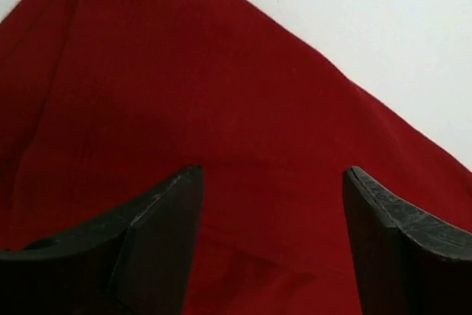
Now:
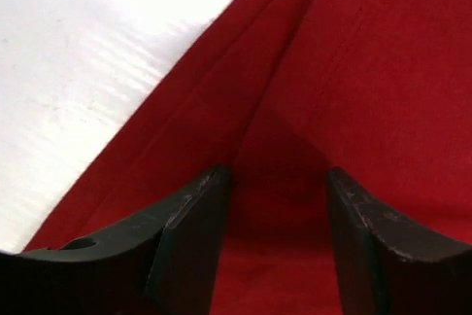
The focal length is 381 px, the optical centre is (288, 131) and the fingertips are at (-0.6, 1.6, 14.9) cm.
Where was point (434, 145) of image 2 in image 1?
[205, 115]
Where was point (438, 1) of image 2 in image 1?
[176, 7]
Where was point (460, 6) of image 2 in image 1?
[194, 10]
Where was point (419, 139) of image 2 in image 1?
[191, 113]
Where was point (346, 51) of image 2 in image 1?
[115, 49]
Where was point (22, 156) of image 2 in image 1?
out of view
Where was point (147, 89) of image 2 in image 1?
out of view
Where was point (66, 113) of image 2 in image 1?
out of view
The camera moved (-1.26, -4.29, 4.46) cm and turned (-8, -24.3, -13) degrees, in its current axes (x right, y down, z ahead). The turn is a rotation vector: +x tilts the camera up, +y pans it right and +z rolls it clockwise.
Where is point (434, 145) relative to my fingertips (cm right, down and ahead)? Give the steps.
Match in image 1: (205, 115)
Lens distortion: small
With the camera's turn undone = (205, 115) rotated by (8, 24.3, 13) degrees = (380, 61)
Parallax in y = 61 - 145 = -84 px
Pixels from centre = 61 - 131 = -70 px
Depth = (focal length * move down - pixels from centre * move ahead) / parallax = (381 * (-4.29) - (-70) * 4.46) / (-84) = (-1634.49 - (-312.2)) / (-84) = -1322.29 / (-84) = 15.7 cm
Right of the camera = (x - centre x) * depth / focal length = (434 - 288) * 15.7 / 381 = 6.0 cm
Down from the camera = (y - centre y) * depth / focal length = (145 - 131) * 15.7 / 381 = 0.6 cm
Offset = (right, down, depth) - fingertips = (6.0, 0.6, 15.7) - (-0.6, 1.6, 14.9) = (6.6, -1.0, 0.8) cm
Between the fingers? no
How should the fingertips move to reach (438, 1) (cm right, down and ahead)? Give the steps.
Match in image 1: (176, 7)
Lens distortion: small
With the camera's turn undone = (176, 7) rotated by (8, 24.3, 13) degrees = (377, -57)
Parallax in x = 377 - 438 = -61 px
Pixels from centre = 377 - 288 = 89 px
Depth = (focal length * move right - pixels from centre * move ahead) / parallax = (381 * (-1.26) - 89 * 4.46) / (-61) = (-480.06 - 396.94) / (-61) = -877 / (-61) = 14.4 cm
Right of the camera = (x - centre x) * depth / focal length = (438 - 288) * 14.4 / 381 = 5.7 cm
Down from the camera = (y - centre y) * depth / focal length = (1 - 131) * 14.4 / 381 = -4.9 cm
Offset = (right, down, depth) - fingertips = (5.7, -4.9, 14.4) - (-0.6, 1.6, 14.9) = (6.3, -6.5, -0.5) cm
Between the fingers? no
